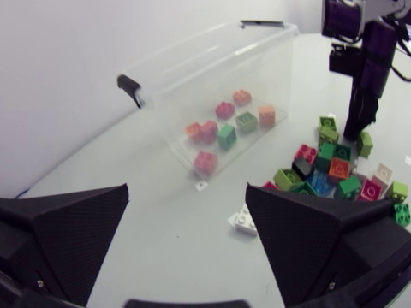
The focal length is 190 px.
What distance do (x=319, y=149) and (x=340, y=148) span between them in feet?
0.133

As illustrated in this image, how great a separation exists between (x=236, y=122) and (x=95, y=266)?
253 mm

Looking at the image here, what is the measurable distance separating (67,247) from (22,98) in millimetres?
566

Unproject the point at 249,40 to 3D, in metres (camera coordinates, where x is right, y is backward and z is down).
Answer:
(0.097, -0.348, -0.233)

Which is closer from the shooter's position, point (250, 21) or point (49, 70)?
point (250, 21)

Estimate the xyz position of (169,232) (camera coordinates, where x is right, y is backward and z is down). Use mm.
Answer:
(-50, -267, 116)

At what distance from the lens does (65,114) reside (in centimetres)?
44.7

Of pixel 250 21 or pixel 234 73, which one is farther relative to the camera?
pixel 250 21

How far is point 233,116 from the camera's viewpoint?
0.266 m

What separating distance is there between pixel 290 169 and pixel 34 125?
64.5 centimetres

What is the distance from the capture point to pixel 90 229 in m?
0.065

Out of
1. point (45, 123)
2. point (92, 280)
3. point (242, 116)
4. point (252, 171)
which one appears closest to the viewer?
point (92, 280)

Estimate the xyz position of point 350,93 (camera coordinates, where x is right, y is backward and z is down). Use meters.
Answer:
(0.360, -0.360, -0.136)

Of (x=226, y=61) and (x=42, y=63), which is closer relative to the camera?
(x=226, y=61)

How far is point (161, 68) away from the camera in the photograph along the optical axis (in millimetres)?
327

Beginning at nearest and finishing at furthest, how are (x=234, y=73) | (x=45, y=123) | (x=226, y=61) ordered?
(x=226, y=61) < (x=234, y=73) < (x=45, y=123)

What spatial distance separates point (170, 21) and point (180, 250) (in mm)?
605

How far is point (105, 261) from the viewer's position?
24.7 centimetres

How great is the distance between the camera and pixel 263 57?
0.231m

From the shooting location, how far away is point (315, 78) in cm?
43.5

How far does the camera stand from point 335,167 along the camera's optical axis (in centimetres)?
24.3

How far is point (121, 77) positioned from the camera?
0.251 m

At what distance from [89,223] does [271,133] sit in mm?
340
